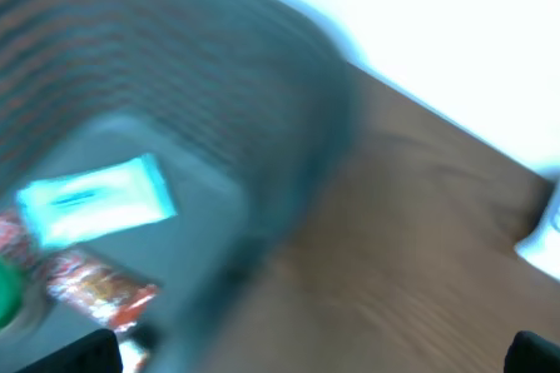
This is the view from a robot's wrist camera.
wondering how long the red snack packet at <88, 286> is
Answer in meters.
~0.105 meters
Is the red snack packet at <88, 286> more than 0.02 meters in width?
yep
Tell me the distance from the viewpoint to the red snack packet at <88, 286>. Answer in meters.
~0.405 meters
